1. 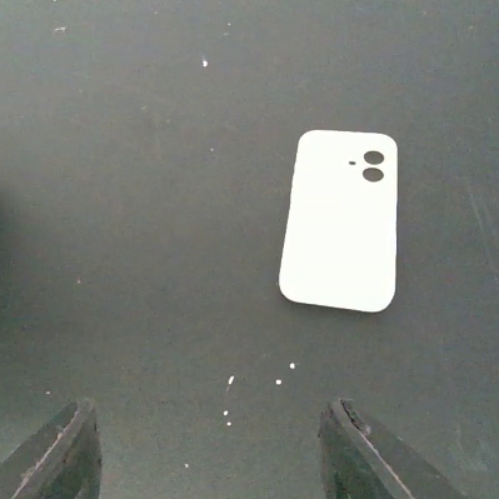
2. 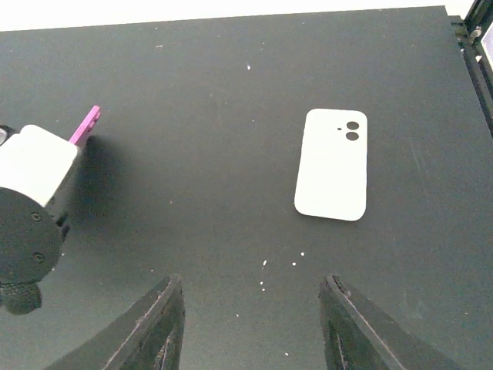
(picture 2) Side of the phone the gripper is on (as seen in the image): left
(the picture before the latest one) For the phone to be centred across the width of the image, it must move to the left.
